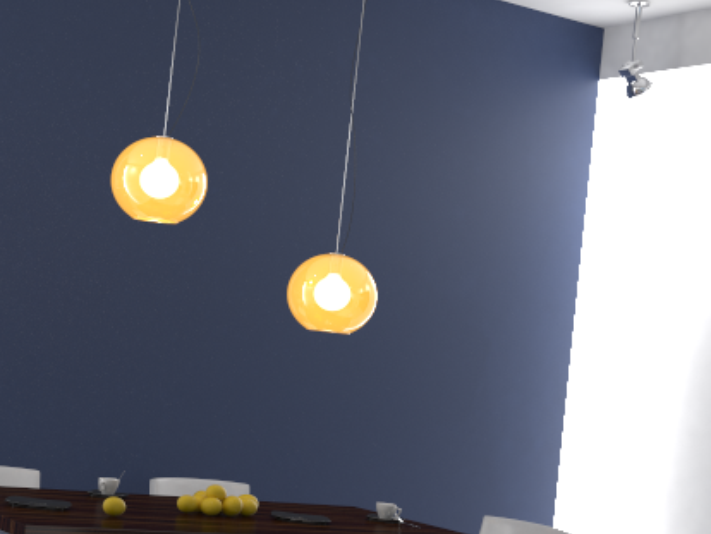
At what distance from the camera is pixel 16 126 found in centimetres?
690

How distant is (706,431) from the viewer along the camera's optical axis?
832 centimetres

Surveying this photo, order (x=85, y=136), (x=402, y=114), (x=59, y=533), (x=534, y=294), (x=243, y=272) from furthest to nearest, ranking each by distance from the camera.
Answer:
1. (x=534, y=294)
2. (x=402, y=114)
3. (x=243, y=272)
4. (x=85, y=136)
5. (x=59, y=533)

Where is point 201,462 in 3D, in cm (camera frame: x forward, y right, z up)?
(745, -76, -97)

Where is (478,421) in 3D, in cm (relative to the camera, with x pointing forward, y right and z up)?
(843, 67, -85)

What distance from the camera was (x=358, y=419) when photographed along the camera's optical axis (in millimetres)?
7976

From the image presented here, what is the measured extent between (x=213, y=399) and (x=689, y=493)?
2.70 m

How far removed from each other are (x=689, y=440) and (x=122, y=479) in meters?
3.15

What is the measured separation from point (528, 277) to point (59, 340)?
2854mm

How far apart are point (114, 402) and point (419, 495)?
190cm

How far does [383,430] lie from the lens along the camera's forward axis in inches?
318

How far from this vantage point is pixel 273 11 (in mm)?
7679

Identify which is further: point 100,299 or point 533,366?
point 533,366

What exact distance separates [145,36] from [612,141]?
3.20m

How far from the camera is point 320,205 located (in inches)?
309

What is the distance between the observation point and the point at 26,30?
22.7ft

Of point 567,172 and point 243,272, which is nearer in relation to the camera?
point 243,272

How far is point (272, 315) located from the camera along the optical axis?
7.68 meters

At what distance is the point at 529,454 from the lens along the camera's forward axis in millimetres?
8640

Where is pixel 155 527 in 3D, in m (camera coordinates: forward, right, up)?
(5.06, -0.67, -0.88)

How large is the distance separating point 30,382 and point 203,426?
3.12ft

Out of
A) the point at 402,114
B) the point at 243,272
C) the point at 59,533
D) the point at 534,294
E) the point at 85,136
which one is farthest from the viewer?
the point at 534,294
